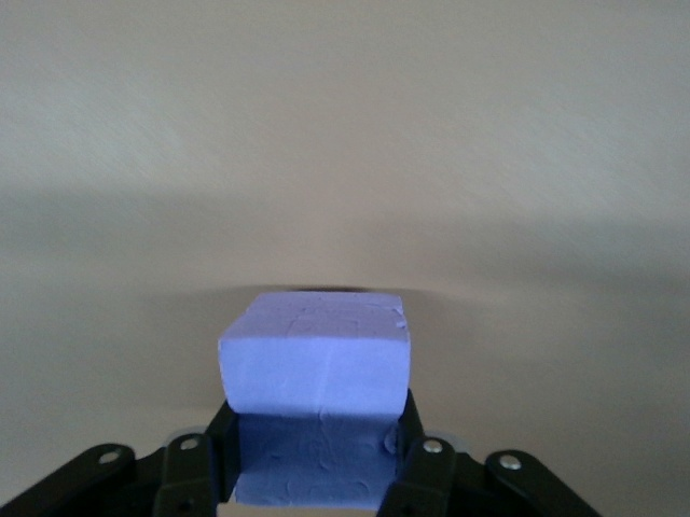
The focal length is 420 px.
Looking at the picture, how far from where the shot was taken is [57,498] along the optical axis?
91mm

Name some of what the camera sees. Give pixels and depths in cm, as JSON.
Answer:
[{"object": "purple block", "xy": [315, 361], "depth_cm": 12.1}]

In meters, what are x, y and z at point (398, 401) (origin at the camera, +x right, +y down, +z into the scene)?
(0.015, 0.041, 0.124)

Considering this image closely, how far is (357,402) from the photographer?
0.124 metres

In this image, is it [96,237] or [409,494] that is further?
[96,237]

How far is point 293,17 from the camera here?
0.596 ft

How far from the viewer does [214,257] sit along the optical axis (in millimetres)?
199

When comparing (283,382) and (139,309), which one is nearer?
(283,382)

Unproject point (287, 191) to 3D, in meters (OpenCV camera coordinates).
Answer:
(-0.028, -0.033, 0.194)

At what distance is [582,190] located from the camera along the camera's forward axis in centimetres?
19.6

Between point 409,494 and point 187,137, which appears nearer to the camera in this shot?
point 409,494

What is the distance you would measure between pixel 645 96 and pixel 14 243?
301 mm

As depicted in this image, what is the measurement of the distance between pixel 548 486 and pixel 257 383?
0.264 ft

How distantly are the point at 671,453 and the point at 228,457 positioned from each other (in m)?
0.231

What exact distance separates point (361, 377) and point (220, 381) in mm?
114

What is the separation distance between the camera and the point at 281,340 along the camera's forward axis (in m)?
0.121

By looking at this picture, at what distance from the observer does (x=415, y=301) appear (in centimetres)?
20.3

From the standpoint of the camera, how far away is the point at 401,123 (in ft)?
0.622
